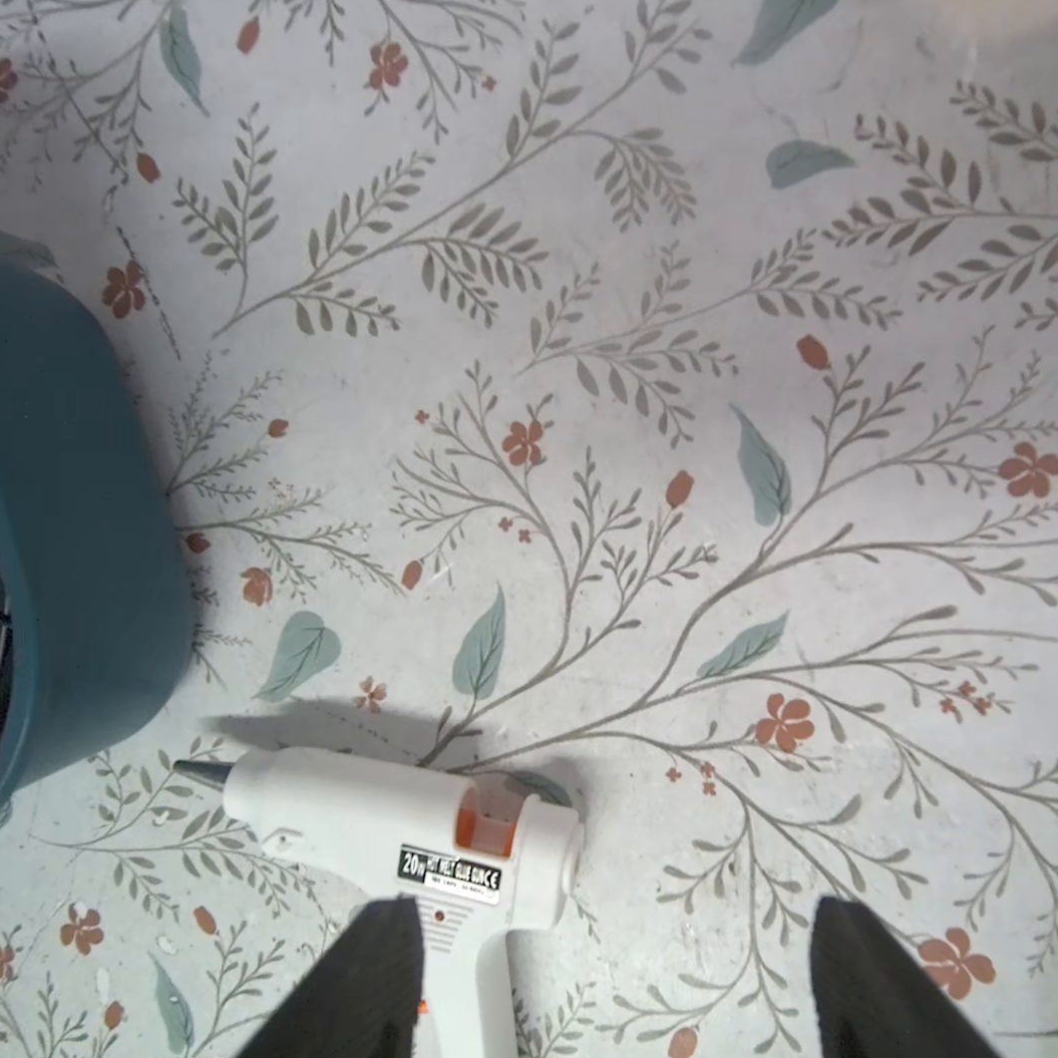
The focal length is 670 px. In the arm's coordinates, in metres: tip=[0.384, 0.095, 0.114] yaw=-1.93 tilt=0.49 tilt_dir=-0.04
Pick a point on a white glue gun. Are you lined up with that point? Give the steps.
White glue gun: at (457, 841)
Spot straight below the gripper: (675, 749)
Gap right in the picture ≈ -0.058 m
Gap up in the picture ≈ -0.022 m
Picture right, in the arm's axes = (cos(yaw), sin(yaw)) = (cos(-1.93), sin(-1.93)) = (-0.352, -0.936)
Picture up, in the arm's axes = (-sin(yaw), cos(yaw)) = (0.936, -0.352)
Move = gap right × picture right + gap up × picture up = -0.058 × (-0.352, -0.936) + (-0.022) × (0.936, -0.352) = (0.000, 0.062) m
Goal = tip + move = (0.384, 0.095) + (0.000, 0.062) = (0.384, 0.157) m
Length of the move = √(0.000² + 0.062²) = 0.062 m
Lined up (within 0.02 m)? 0.062 ≥ 0.02, so no
